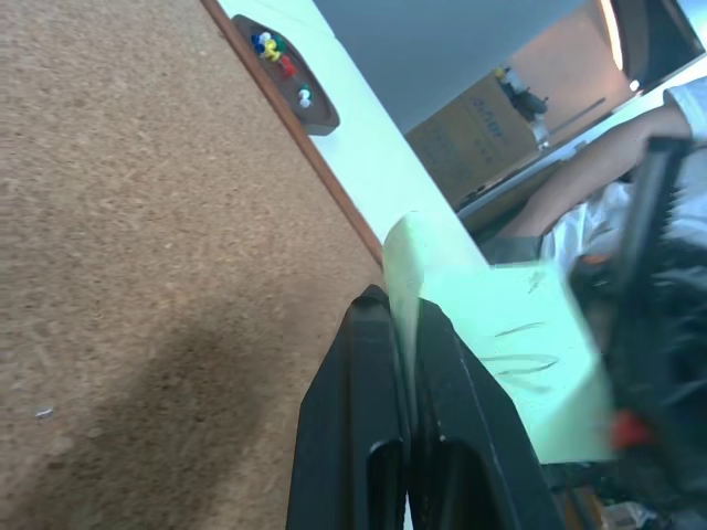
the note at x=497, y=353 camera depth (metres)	0.11
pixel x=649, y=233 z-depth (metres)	0.13
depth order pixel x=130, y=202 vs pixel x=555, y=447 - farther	pixel x=130, y=202
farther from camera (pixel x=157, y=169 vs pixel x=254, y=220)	pixel x=254, y=220
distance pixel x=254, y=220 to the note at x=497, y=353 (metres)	0.11
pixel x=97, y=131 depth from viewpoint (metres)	0.14
